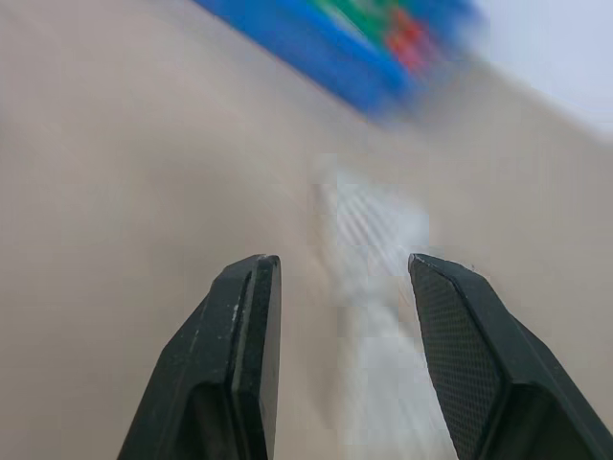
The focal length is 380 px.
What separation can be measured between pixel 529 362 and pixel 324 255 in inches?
7.21

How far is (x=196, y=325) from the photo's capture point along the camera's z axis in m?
0.07

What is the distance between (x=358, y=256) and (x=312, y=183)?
6.7 centimetres

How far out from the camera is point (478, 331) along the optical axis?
65mm

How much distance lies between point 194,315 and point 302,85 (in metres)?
0.33

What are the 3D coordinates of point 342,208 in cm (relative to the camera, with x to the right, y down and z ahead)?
(2.5, -1.6, 27.1)

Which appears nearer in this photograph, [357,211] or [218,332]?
[218,332]

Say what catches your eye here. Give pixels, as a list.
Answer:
- blurred shuttlecock (379,288)

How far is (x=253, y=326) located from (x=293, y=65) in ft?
1.13

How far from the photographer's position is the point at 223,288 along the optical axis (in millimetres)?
73

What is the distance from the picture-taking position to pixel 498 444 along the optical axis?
63 millimetres

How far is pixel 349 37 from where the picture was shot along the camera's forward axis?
0.30 m

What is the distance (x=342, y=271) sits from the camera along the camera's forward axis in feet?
0.78

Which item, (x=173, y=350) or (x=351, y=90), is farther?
(x=351, y=90)

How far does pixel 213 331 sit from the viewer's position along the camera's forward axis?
0.211ft

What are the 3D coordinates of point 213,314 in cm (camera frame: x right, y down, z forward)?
(-1.7, 1.5, 6.8)

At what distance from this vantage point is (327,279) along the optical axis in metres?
0.23

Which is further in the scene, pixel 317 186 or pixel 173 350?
pixel 317 186
